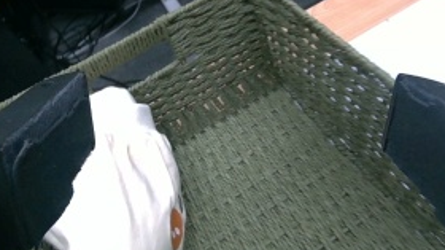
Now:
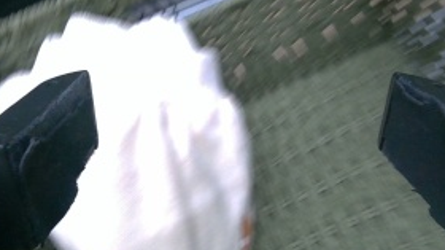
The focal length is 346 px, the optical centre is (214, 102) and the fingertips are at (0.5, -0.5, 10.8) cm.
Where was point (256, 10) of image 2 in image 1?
[180, 76]
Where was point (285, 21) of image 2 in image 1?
[205, 82]
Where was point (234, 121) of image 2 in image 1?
[164, 146]
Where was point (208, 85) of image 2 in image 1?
[145, 124]
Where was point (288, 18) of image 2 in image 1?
[207, 80]
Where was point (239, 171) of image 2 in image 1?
[169, 179]
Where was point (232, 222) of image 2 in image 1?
[162, 210]
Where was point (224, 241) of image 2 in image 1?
[155, 220]
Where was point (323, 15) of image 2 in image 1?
[233, 75]
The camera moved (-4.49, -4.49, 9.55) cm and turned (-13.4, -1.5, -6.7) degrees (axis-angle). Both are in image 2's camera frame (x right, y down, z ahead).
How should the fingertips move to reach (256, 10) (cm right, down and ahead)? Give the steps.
In image 1: (180, 76)
Lens distortion: small
Corrected for the turn = (180, 76) rotated by (13.4, 1.5, 6.7) degrees = (196, -12)
Parallax in x = 196 - 256 = -60 px
Pixels from centre = 196 - 214 = -18 px
Depth = (focal length * move right - pixels from centre * move ahead) / parallax = (346 * (-4.49) - (-18) * 9.55) / (-60) = (-1553.54 - (-171.9)) / (-60) = -1381.64 / (-60) = 23.0 cm
Right of the camera = (x - centre x) * depth / focal length = (256 - 214) * 23.0 / 346 = 2.8 cm
Down from the camera = (y - centre y) * depth / focal length = (10 - 102) * 23.0 / 346 = -6.1 cm
From the fingertips = (right, down, depth) - fingertips = (2.8, -6.1, 23.0) - (0.5, -0.5, 10.8) = (2.3, -5.6, 12.2) cm
Would closing now pinch that exact spot? no
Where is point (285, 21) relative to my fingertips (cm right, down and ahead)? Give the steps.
In image 1: (205, 82)
Lens distortion: small
Corrected for the turn = (205, 82) rotated by (13.4, 1.5, 6.7) degrees = (221, -2)
Parallax in x = 221 - 285 = -64 px
Pixels from centre = 221 - 214 = 7 px
Depth = (focal length * move right - pixels from centre * move ahead) / parallax = (346 * (-4.49) - 7 * 9.55) / (-64) = (-1553.54 - 66.85) / (-64) = -1620.39 / (-64) = 25.3 cm
Right of the camera = (x - centre x) * depth / focal length = (285 - 214) * 25.3 / 346 = 5.2 cm
Down from the camera = (y - centre y) * depth / focal length = (21 - 102) * 25.3 / 346 = -5.9 cm
From the fingertips = (right, down, depth) - fingertips = (5.2, -5.9, 25.3) - (0.5, -0.5, 10.8) = (4.7, -5.4, 14.5) cm
Would closing now pinch that exact spot? no
